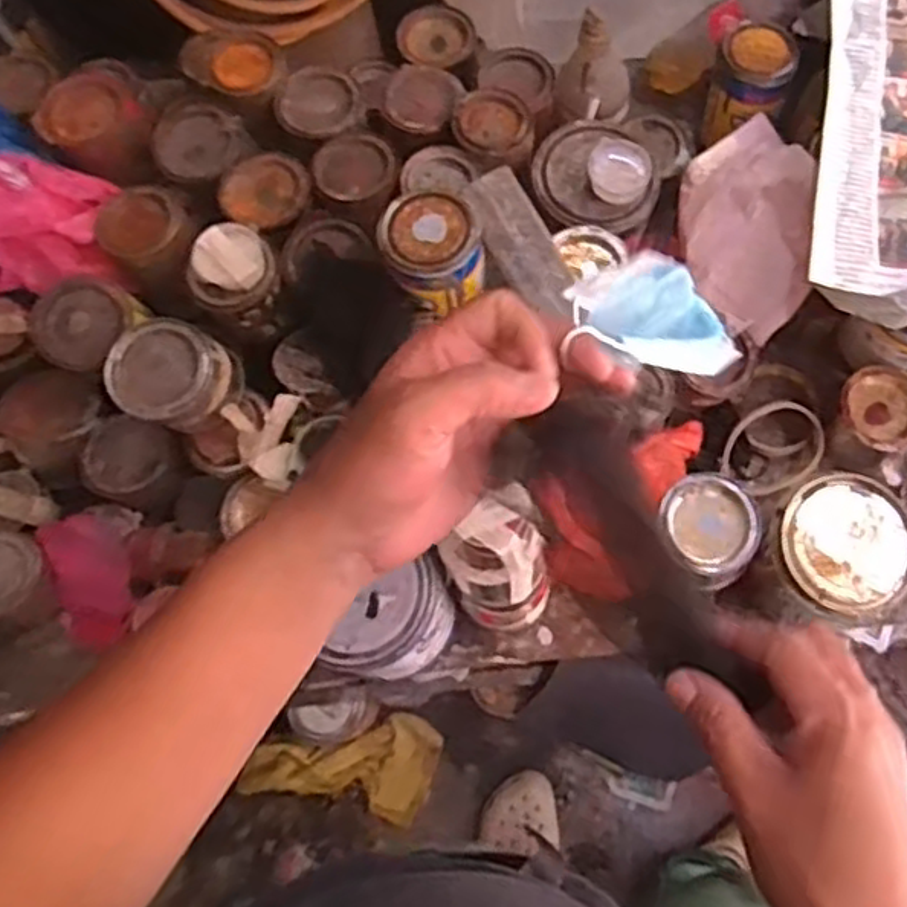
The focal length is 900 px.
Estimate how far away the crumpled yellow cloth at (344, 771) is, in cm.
131.8
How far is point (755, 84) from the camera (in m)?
0.804
